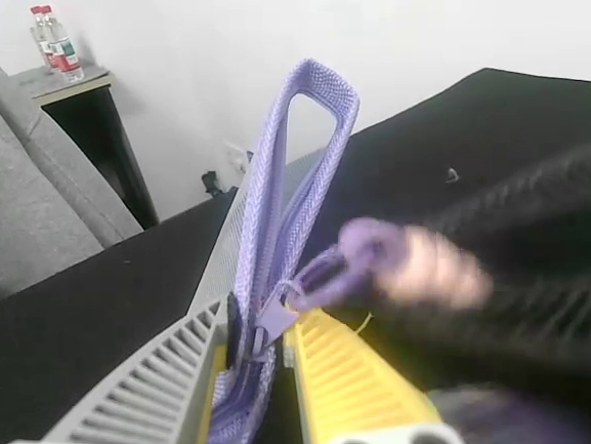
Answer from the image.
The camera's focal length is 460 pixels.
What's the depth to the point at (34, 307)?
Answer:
41.9 cm
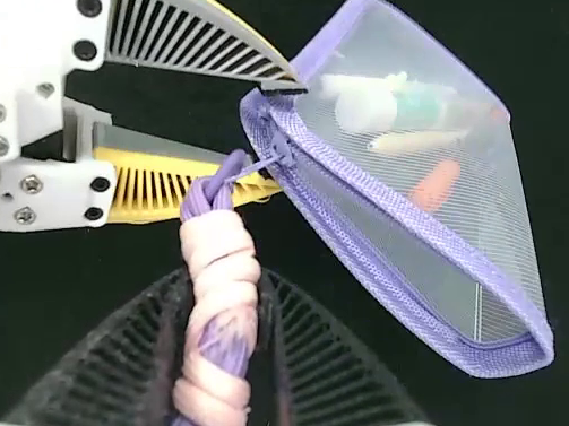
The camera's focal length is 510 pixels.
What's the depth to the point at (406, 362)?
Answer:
31.1 cm
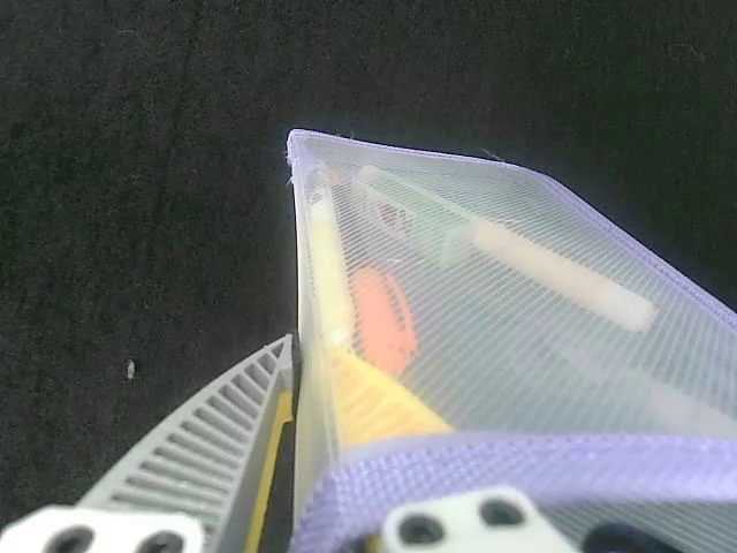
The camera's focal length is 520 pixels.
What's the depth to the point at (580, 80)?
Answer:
24.9 cm
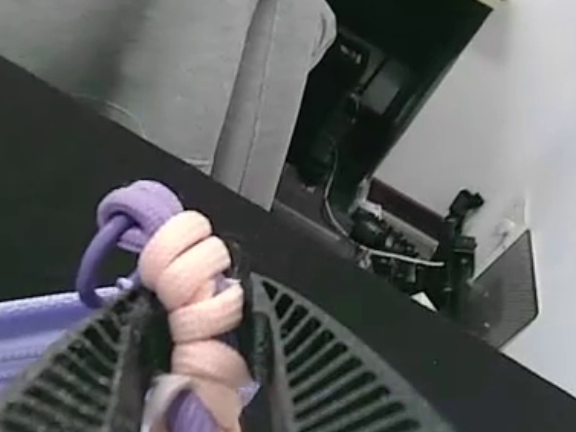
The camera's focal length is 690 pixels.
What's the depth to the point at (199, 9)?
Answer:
64.8 cm
